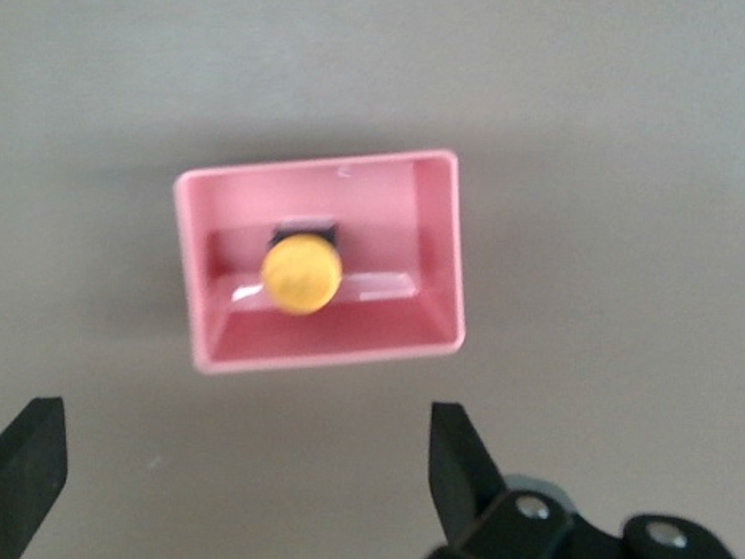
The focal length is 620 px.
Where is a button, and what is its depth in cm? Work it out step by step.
Location: (302, 273)
Edge pixels: (273, 302), (331, 244)
Size in the image = √((331 − 273)² + (302 − 244)²) = 82 px
Physical size ≈ 4.2 cm
Distance = focal length × physical size / size in the image = 620 × 4.2 / 82 = 31.8 cm
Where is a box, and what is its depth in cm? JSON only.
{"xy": [443, 240], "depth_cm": 35.2}
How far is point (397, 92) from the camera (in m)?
0.38
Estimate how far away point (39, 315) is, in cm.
39.6
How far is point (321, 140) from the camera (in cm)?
38.5
